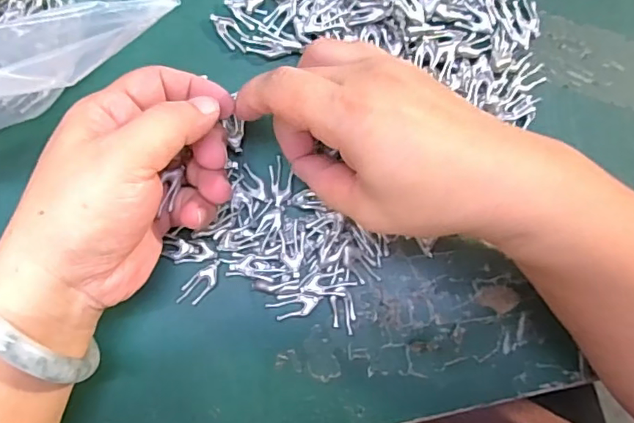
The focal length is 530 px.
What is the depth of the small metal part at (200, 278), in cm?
27.1
